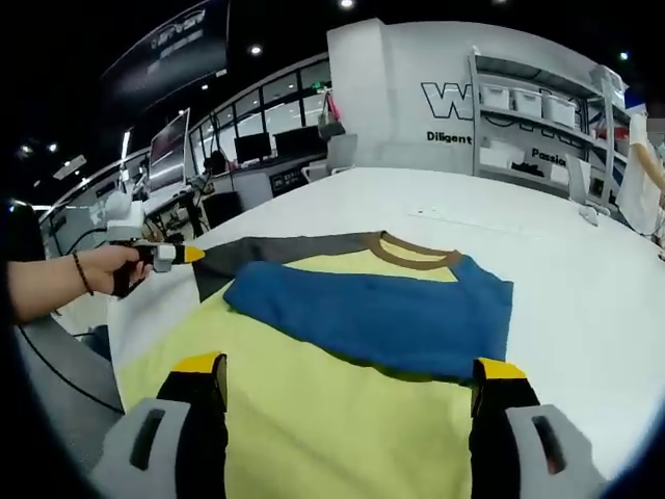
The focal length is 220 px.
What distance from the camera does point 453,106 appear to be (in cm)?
180.2

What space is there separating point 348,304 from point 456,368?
0.416 feet

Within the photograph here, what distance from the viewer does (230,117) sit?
3822 mm

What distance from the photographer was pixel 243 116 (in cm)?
367.0

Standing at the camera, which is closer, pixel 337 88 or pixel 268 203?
pixel 268 203

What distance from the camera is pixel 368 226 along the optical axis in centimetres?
40.5

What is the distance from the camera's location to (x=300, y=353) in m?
0.18

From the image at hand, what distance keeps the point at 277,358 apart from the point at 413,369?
11.6 cm

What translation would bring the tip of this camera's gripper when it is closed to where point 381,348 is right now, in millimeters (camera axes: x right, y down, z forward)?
(19, 19, 44)

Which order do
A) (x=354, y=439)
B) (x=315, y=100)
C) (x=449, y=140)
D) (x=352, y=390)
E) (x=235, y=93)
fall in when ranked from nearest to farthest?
1. (x=354, y=439)
2. (x=352, y=390)
3. (x=449, y=140)
4. (x=315, y=100)
5. (x=235, y=93)

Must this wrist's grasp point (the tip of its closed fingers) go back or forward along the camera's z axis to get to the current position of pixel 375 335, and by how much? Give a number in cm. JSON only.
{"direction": "forward", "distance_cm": 5.9}

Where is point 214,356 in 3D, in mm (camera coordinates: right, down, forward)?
(-66, 49, 89)

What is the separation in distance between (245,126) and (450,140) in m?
4.11

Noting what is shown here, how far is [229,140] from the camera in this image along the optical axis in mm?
4162

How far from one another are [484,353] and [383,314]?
104 mm

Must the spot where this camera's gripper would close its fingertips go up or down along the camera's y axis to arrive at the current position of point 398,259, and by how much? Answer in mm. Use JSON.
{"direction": "up", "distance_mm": 56}

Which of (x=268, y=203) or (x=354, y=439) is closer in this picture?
(x=354, y=439)

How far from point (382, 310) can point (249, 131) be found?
5015 millimetres

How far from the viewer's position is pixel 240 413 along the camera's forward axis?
12.8 cm

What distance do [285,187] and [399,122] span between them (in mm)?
1545

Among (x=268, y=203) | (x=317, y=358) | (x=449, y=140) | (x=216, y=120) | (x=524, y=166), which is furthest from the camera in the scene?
(x=216, y=120)

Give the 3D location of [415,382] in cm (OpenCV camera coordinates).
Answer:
(5.3, 9.3, 14.3)

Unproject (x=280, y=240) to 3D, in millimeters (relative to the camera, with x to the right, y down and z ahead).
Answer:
(-119, -35, 386)

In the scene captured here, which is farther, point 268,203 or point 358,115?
point 358,115

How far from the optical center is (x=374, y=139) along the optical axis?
2244mm

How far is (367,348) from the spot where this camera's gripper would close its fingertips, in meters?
0.05

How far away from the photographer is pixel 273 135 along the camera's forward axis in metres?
3.35
